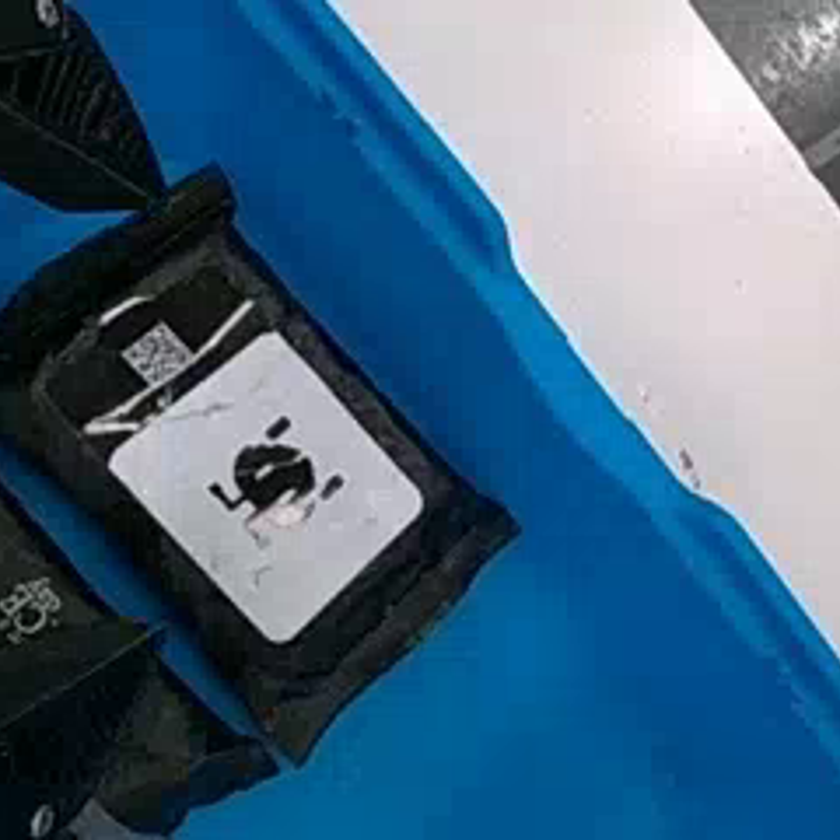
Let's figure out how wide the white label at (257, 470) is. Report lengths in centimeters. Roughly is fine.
About 7 cm.
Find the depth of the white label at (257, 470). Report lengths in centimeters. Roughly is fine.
Approximately 20 cm.
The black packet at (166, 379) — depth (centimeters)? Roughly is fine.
The black packet at (166, 379) sits about 20 cm away.
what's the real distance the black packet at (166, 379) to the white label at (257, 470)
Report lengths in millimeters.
Looks like 33 mm.
